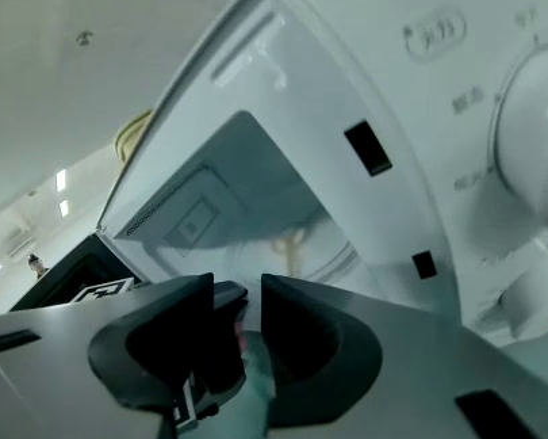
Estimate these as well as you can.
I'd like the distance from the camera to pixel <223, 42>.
6.1 centimetres

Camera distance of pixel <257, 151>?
38.7 centimetres

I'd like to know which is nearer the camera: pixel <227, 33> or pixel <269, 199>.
Pixel <227, 33>

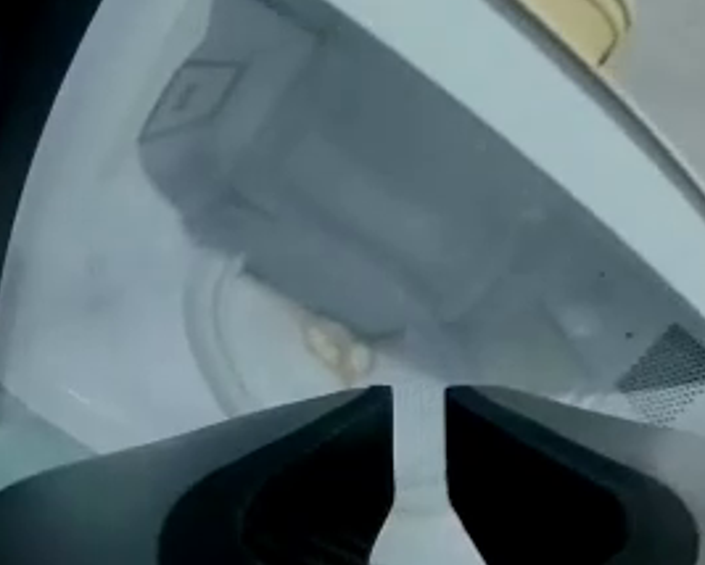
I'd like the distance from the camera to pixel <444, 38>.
8.1 centimetres

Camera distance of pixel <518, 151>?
9.6 centimetres

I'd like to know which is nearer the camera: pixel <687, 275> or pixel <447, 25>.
Pixel <447, 25>

